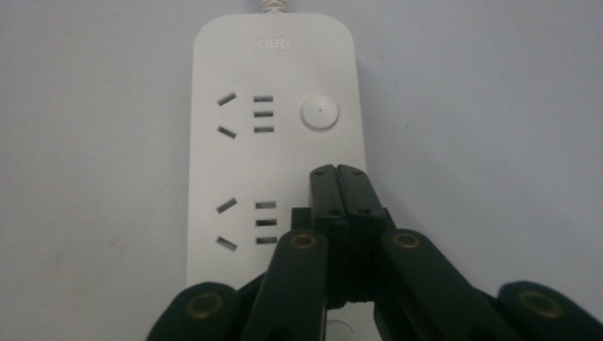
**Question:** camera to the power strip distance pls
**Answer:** Close to 12 cm.

